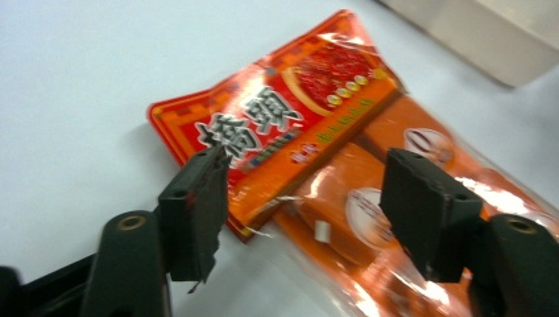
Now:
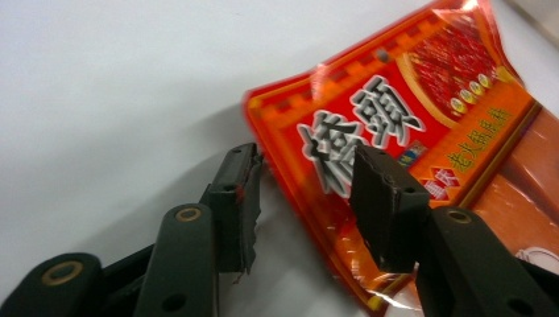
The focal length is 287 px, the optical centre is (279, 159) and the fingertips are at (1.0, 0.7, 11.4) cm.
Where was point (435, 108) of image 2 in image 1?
[313, 103]
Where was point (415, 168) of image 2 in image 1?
[289, 145]
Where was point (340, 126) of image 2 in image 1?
[231, 121]
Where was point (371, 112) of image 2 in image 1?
[256, 111]
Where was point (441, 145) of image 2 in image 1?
[313, 128]
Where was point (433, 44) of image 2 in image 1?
[313, 58]
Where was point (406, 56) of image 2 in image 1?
[290, 69]
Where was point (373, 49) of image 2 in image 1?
[262, 67]
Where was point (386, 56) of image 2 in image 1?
[273, 71]
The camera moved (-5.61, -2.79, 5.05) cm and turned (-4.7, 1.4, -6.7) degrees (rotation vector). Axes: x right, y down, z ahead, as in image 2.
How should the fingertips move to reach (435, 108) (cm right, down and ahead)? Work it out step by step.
Same point in image 1: (313, 103)
Lens distortion: small
Corrected for the turn = (313, 103) rotated by (4.7, -1.4, 6.7) degrees = (314, 82)
Shift in x = 314 - 435 = -121 px
Pixels from centre = 314 - 279 = 35 px
Depth = (focal length * move right - pixels from centre * move ahead) / shift = (287 * (-5.61) - 35 * 5.05) / (-121) = (-1610.07 - 176.75) / (-121) = -1786.82 / (-121) = 14.8 cm
Right of the camera = (x - centre x) * depth / focal length = (435 - 279) * 14.8 / 287 = 8.0 cm
Down from the camera = (y - centre y) * depth / focal length = (108 - 159) * 14.8 / 287 = -2.6 cm
Offset = (right, down, depth) - fingertips = (8.0, -2.6, 14.8) - (1.0, 0.7, 11.4) = (7.0, -3.3, 3.4) cm
Between the fingers? no
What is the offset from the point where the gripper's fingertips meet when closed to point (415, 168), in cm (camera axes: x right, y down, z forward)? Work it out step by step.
Same point in image 1: (289, 145)
Lens distortion: small
Corrected for the turn = (289, 145) rotated by (4.7, -1.4, 6.7) degrees = (285, 122)
Shift in x = 285 - 415 = -130 px
Pixels from centre = 285 - 279 = 6 px
Depth = (focal length * move right - pixels from centre * move ahead) / shift = (287 * (-5.61) - 6 * 5.05) / (-130) = (-1610.07 - 30.3) / (-130) = -1640.37 / (-130) = 12.6 cm
Right of the camera = (x - centre x) * depth / focal length = (415 - 279) * 12.6 / 287 = 6.0 cm
Down from the camera = (y - centre y) * depth / focal length = (168 - 159) * 12.6 / 287 = 0.4 cm
Offset = (right, down, depth) - fingertips = (6.0, 0.4, 12.6) - (1.0, 0.7, 11.4) = (5.0, -0.3, 1.2) cm
Between the fingers? no
